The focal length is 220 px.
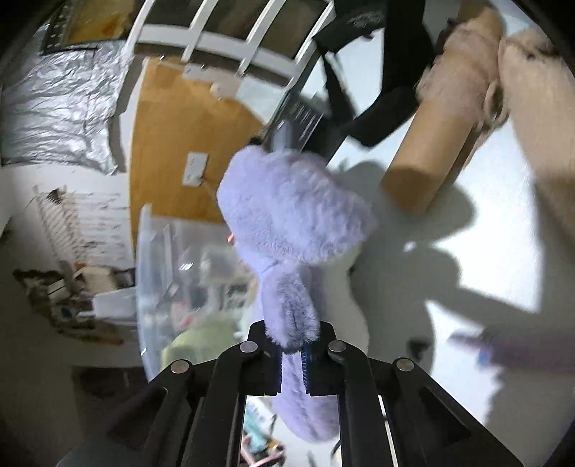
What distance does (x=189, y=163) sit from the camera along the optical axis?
888mm

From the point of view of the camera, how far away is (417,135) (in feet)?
0.386

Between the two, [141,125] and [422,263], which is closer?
[422,263]

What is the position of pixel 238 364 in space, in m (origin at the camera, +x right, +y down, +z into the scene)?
(-0.018, 0.042, 0.070)

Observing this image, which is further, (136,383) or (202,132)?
(136,383)

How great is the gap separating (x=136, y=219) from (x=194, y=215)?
335 millimetres

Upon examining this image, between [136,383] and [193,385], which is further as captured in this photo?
[136,383]

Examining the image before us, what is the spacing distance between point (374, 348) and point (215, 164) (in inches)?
39.38

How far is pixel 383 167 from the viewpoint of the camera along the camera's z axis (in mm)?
183

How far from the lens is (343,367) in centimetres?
6.8

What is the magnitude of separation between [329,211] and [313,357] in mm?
65

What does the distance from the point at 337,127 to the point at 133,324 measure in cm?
165.2

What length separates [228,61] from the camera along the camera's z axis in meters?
0.281

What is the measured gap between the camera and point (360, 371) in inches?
2.44

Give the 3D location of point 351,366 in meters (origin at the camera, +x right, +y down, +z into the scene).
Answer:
(0.021, 0.040, 0.065)

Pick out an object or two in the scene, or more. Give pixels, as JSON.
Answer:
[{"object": "container", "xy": [173, 258]}, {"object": "beige plush", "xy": [478, 89]}]

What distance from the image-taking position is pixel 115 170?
2.401ft

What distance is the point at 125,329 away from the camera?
5.455 ft
